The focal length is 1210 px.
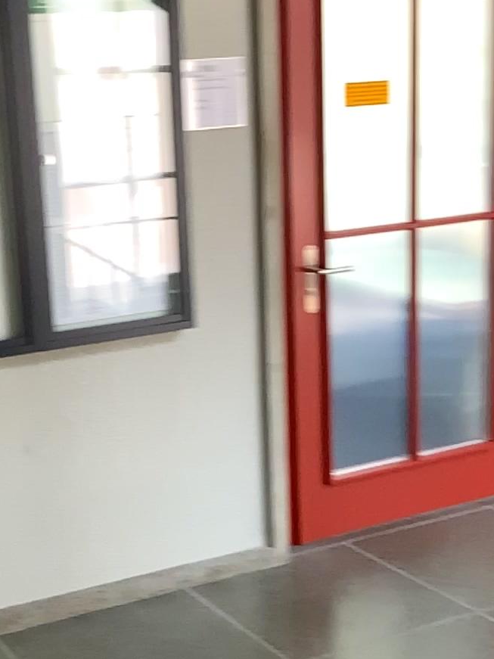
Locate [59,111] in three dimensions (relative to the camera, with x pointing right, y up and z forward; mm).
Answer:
(-554, 642, 3554)

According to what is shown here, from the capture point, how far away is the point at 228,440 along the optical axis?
4074mm

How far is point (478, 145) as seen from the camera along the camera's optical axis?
4.51m

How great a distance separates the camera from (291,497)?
4.25 m

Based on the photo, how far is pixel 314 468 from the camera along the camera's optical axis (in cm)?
430

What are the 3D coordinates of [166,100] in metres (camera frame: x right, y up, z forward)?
(-0.25, 0.70, 3.74)

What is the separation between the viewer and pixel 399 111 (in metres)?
4.28

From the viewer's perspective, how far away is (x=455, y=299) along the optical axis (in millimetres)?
4567

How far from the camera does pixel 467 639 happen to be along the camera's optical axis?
3.60m

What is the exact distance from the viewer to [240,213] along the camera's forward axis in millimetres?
3957

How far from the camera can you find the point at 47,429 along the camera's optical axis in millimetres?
3704

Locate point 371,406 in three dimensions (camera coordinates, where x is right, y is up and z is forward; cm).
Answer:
(45, -28, 443)
